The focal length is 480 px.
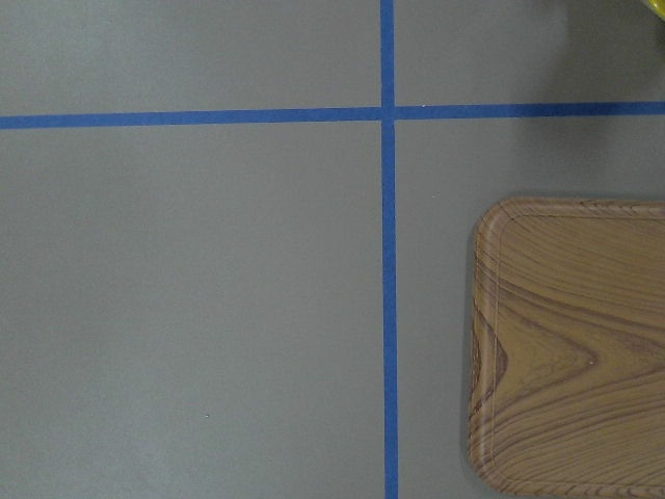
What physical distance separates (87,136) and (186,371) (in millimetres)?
198

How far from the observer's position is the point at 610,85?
35.5cm

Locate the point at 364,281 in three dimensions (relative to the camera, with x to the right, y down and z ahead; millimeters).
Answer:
(24, 22, 366)

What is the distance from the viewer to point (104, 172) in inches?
14.73

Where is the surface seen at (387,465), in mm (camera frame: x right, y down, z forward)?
(42, 163, 367)

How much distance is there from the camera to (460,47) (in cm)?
36.0

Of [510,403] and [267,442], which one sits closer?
[510,403]

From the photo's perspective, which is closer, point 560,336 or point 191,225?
point 560,336

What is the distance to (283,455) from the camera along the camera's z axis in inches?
14.61

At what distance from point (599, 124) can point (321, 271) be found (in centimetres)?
23.3

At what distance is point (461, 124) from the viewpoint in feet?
1.184

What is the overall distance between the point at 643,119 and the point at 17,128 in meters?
0.477

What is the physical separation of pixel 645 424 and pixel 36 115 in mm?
510

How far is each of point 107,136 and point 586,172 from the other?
36.4 centimetres

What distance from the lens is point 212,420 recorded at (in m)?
0.373

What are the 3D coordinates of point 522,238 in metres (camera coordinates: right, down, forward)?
(0.136, -0.009, 0.345)

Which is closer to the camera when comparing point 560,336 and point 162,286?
point 560,336

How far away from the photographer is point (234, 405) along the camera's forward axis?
0.372 metres

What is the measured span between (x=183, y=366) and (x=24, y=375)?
0.422 feet

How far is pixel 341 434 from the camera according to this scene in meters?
0.369

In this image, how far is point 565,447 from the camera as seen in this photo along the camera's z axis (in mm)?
344
